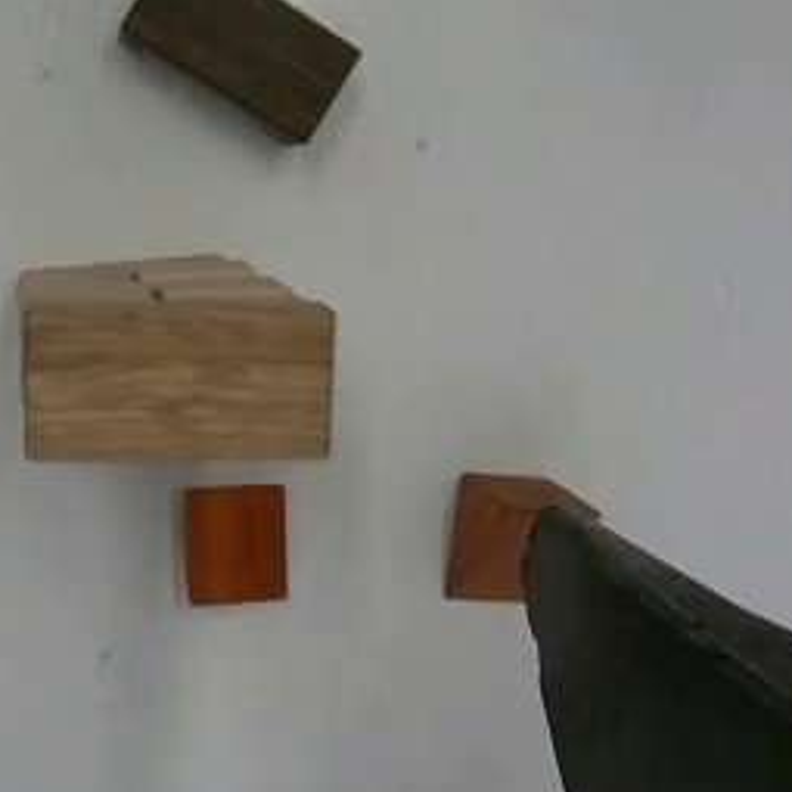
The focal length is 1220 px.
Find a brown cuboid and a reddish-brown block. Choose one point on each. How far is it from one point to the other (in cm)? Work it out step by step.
Brown cuboid: pixel (187, 355), depth ≈ 23.5 cm
Reddish-brown block: pixel (237, 526), depth ≈ 36.2 cm
Offset in the image plane ≈ 5.0 cm
Depth offset = 36.2 − 23.5 = 12.7 cm
Distance = √(offset in the image plane² + depth offset²) = √(5.0² + 12.7²) = 13.6 cm
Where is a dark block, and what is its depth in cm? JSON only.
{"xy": [203, 13], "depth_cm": 32.6}
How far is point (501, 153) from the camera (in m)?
0.370
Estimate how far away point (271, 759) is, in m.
0.395
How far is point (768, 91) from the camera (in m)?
0.376
